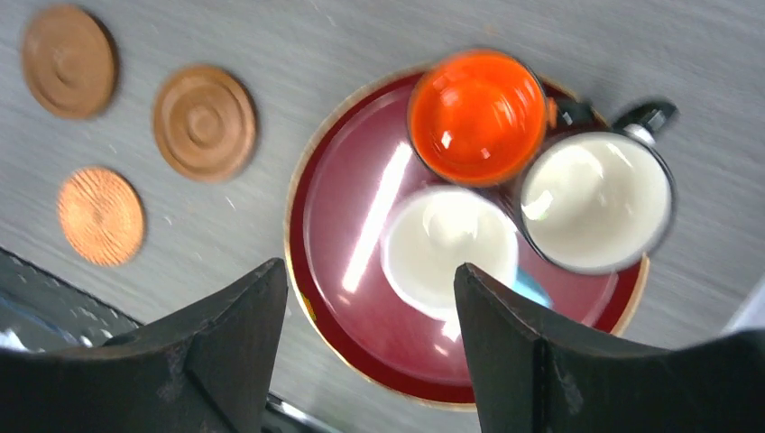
(1) does the brown coaster seen at 203,105 fall within 18 cm of gripper tips
Solution: no
(2) Nearer to the end effector: the dark handle seen at 575,113 or the red tray seen at 359,171?
Solution: dark handle
(3) From the tips of the fingers, how far forward along the approach axis is the orange cup seen at 484,113, in cm? Just the number.
Solution: 13.7
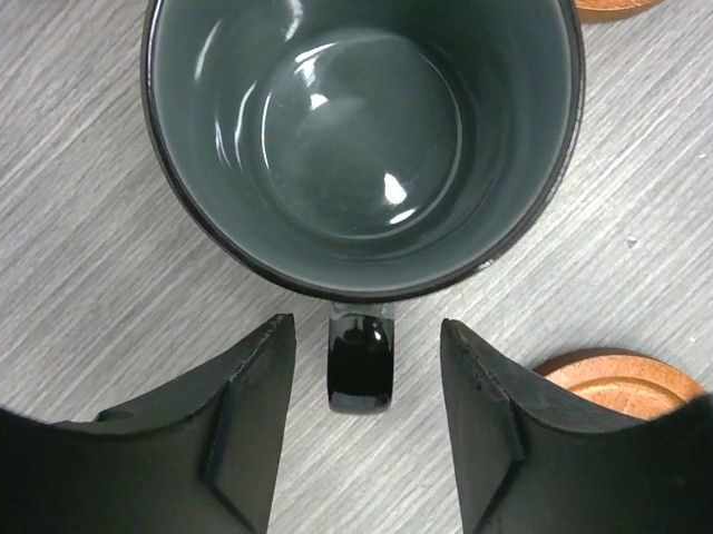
(4) does the grey-teal cup seen at 362,121 fall within 3 cm of gripper tips
Solution: no
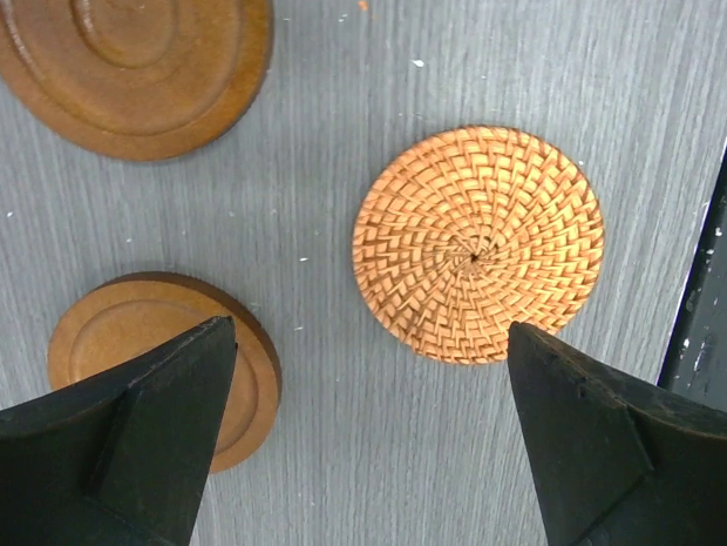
(5) does the brown wooden coaster seen at 131,59 fall within 30 cm of gripper tips
Solution: yes
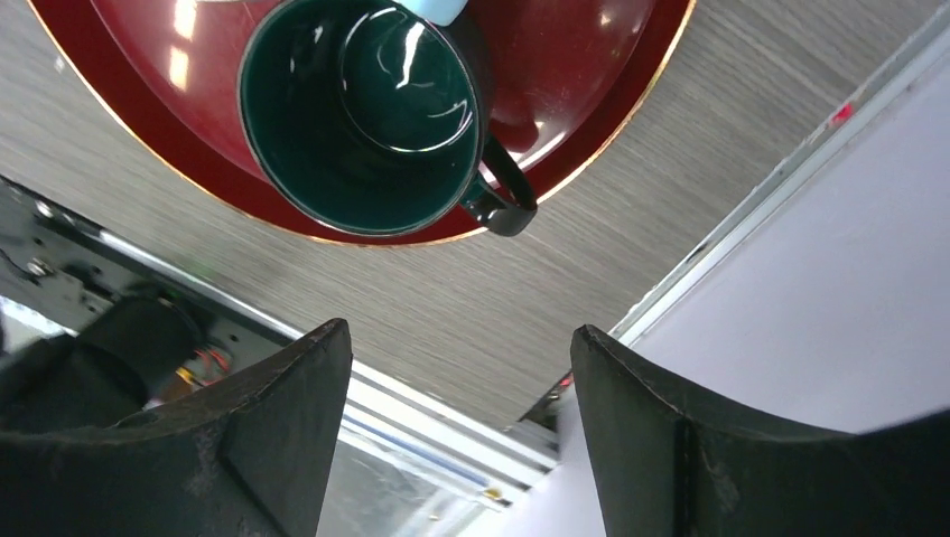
(6) does the red tray seen at 152,50 fall within 10 cm of gripper tips
Solution: no
